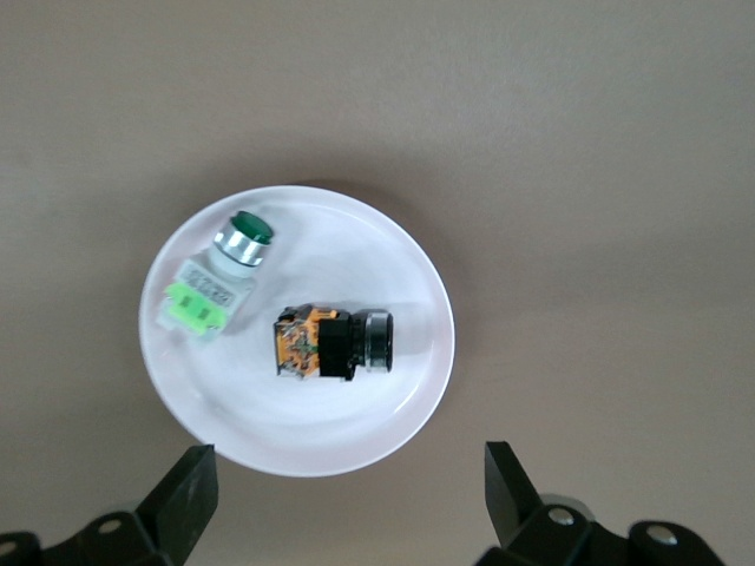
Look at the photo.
### How far in the gripper's pointing direction does the green component at pixel [195, 311] lie beyond the fingertips, in millimeters? Return JSON.
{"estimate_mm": 94}

### From the gripper's perspective, how far above or below its aim is the green component at pixel [195, 311], in millimeters? Return JSON. Count up as positive.
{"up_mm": 34}

### Tell me which way, left or right, the TCP should go for the green component at pixel [195, 311]. Return JSON.
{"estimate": "left"}

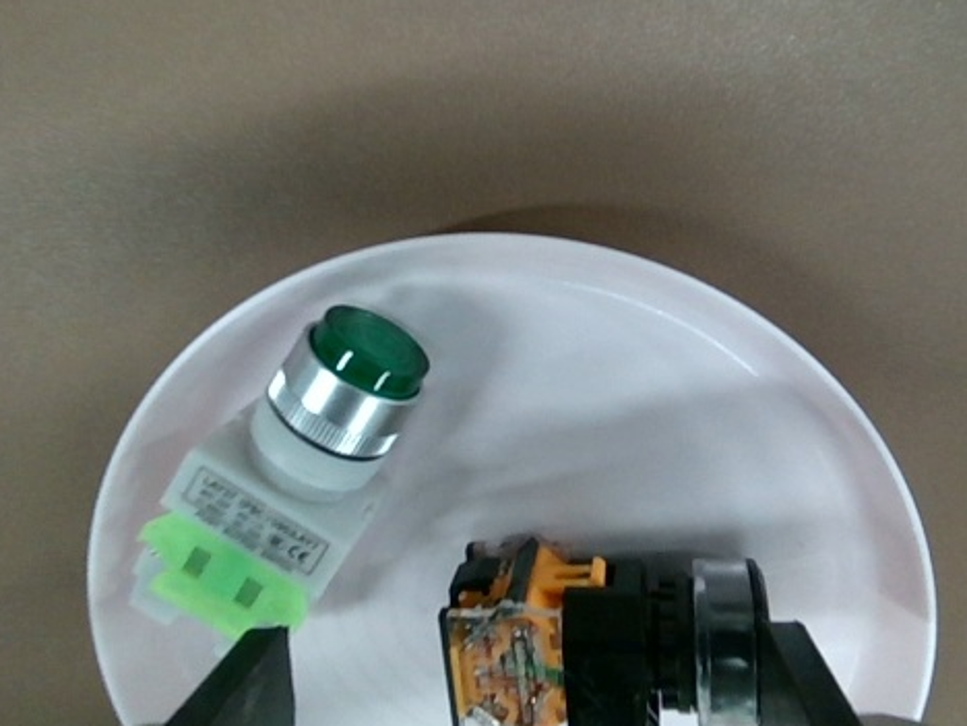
### From the gripper's perspective, how far above or below its aim is the green component at pixel [209, 580], in millimeters? Return JSON. Positive means up.
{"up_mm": 13}

### Tell me which way, left or right, the TCP should go for the green component at pixel [209, 580]. Return JSON.
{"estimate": "left"}

